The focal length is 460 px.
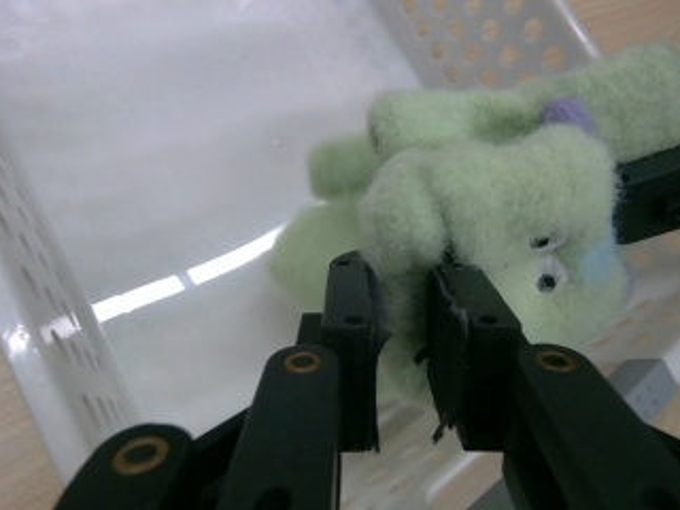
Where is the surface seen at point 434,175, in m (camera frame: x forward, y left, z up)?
(0.087, -0.018, 0.015)

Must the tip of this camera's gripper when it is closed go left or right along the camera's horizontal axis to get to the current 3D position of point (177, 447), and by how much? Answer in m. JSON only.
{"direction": "left", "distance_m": 0.036}

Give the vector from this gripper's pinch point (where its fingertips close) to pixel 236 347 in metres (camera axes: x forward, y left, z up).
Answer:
(0.064, 0.054, -0.027)

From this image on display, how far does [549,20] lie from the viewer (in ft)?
0.611

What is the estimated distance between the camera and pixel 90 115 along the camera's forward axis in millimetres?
188

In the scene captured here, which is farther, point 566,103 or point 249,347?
point 249,347

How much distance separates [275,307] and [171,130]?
0.283 feet

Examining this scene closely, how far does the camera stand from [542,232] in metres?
0.093

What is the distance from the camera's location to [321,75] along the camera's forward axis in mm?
233

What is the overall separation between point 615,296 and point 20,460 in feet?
0.586

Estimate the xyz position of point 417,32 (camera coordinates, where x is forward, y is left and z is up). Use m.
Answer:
(0.244, -0.042, 0.119)

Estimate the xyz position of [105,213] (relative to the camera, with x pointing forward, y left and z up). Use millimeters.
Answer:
(178, 88, 16)

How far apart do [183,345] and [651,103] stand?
167mm

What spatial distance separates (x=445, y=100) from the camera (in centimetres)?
11.1

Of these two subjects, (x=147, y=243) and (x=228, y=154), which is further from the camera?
(x=228, y=154)

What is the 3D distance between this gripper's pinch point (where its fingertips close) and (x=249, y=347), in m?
0.086

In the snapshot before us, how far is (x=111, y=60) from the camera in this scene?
0.198 m

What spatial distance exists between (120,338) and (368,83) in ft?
0.553

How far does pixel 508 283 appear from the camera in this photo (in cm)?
9.6

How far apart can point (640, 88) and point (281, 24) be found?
0.175 metres

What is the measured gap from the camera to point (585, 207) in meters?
0.092

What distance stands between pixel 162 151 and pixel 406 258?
14.1cm

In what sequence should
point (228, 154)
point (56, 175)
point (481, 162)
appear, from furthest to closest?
point (228, 154), point (56, 175), point (481, 162)

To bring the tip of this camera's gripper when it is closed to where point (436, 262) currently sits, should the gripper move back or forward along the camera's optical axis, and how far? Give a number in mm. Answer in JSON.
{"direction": "back", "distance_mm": 23}

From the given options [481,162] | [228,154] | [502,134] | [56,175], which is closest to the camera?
[481,162]

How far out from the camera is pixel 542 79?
13.1 centimetres

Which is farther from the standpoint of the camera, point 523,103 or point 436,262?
point 523,103
